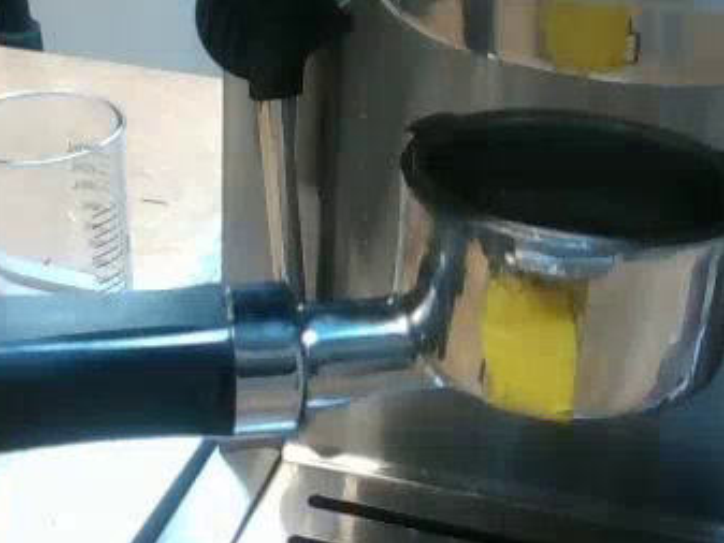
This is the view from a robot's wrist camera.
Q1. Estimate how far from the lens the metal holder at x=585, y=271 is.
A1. about 195 millimeters

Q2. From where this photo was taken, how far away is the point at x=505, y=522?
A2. about 330 millimeters

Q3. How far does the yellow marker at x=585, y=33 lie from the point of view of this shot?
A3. about 180 millimeters

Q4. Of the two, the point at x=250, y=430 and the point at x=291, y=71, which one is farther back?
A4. the point at x=291, y=71

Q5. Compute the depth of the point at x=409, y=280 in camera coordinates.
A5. about 222 millimeters

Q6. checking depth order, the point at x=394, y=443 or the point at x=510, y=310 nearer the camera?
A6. the point at x=510, y=310

